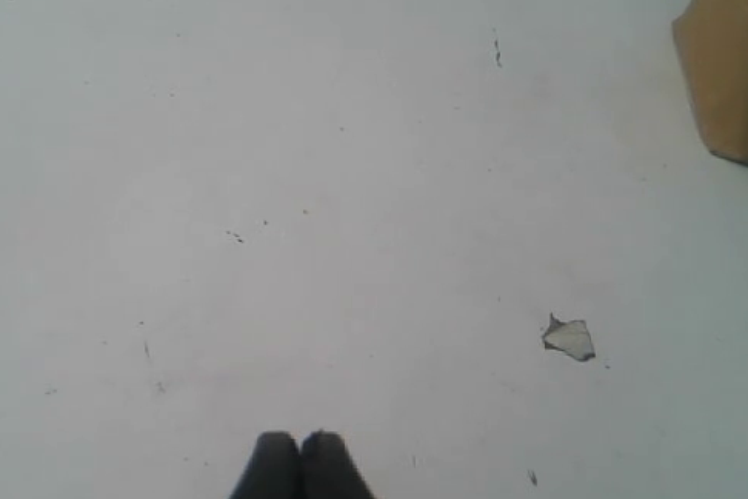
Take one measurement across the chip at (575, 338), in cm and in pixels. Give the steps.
Real size ≈ 1.8 cm
Endpoints: (546, 329), (592, 344)
Apparent size = √((592 - 546)² + (344 - 329)²) = 48 px
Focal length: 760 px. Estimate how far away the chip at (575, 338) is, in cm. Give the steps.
Distance = focal length · real size / apparent size = 760 · 1.8 / 48 = 28.5 cm
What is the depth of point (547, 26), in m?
0.464
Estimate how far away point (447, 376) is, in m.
0.276
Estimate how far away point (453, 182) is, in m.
0.353
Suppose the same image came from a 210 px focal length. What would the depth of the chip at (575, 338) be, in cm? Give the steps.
Distance = focal length · real size / apparent size = 210 · 1.8 / 48 = 7.9 cm
